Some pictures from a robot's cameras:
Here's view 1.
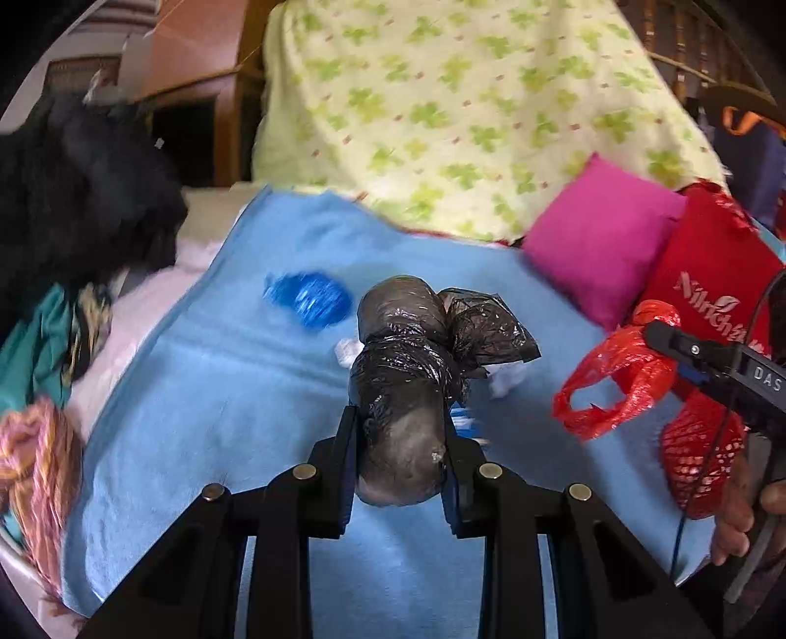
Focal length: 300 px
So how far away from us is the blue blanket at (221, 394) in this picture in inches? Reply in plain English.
Roughly 10.3 inches from the viewpoint.

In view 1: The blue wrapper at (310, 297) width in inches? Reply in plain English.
It's about 2.4 inches across.

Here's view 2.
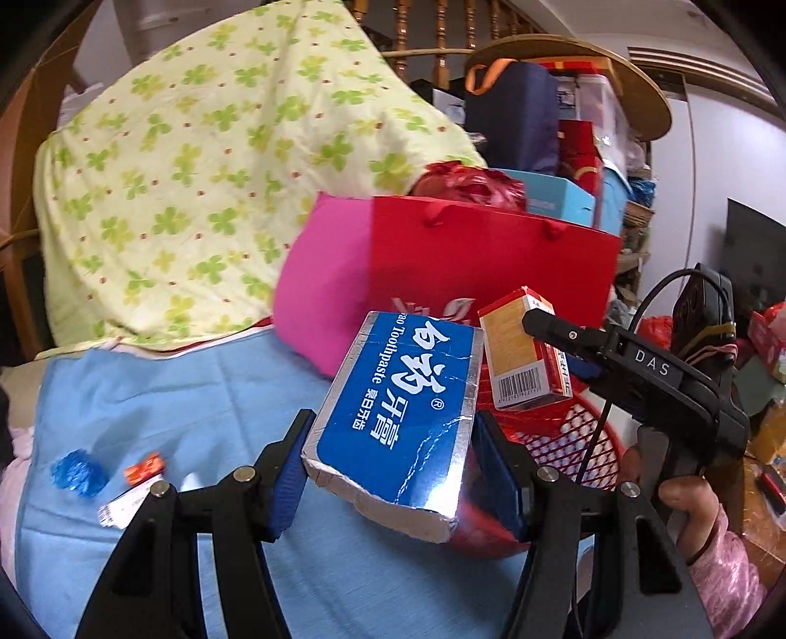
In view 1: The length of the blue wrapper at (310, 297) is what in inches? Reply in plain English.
About 3.6 inches, I think.

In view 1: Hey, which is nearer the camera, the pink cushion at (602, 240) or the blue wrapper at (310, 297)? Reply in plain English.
That's the blue wrapper.

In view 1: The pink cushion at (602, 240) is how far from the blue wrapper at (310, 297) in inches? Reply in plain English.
roughly 20.8 inches

